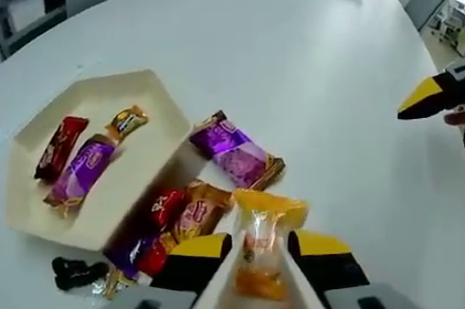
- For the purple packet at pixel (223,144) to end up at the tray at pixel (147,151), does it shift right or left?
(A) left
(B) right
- A
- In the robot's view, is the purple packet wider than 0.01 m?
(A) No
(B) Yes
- B
